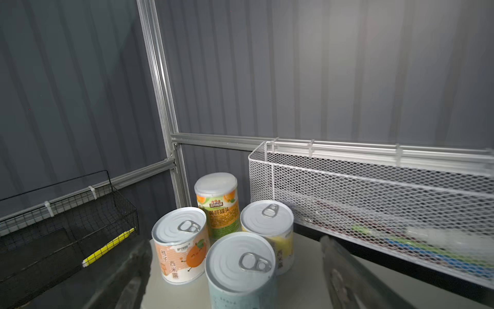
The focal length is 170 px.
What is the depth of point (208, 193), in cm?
27.6
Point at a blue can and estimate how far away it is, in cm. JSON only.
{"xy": [240, 269], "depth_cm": 17.4}
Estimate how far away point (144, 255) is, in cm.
8.8
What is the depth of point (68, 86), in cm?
45.3
